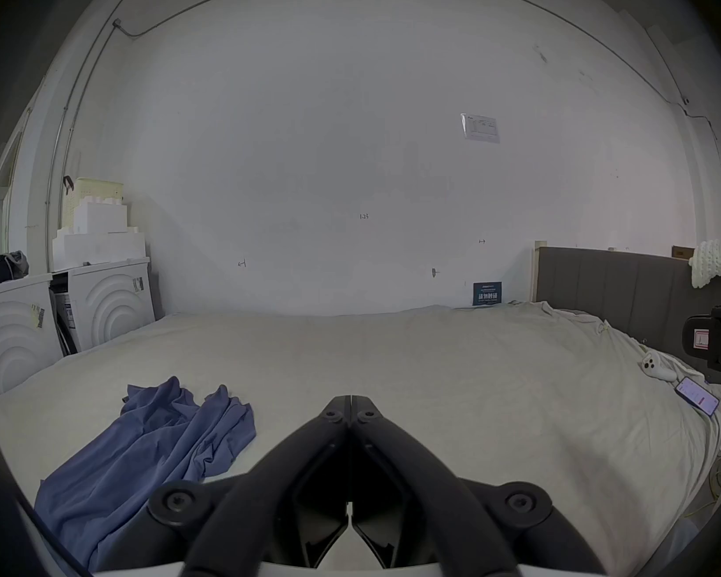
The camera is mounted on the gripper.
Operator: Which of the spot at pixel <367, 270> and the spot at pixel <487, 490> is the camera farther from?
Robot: The spot at pixel <367, 270>
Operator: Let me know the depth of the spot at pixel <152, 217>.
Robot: 114.7 cm
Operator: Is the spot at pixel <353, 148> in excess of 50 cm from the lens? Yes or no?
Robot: Yes
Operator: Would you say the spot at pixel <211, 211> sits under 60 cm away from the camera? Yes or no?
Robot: No
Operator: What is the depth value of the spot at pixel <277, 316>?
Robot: 111.9 cm
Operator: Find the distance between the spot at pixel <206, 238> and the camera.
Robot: 117.7 cm
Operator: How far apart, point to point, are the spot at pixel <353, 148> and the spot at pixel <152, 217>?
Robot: 127.6 cm
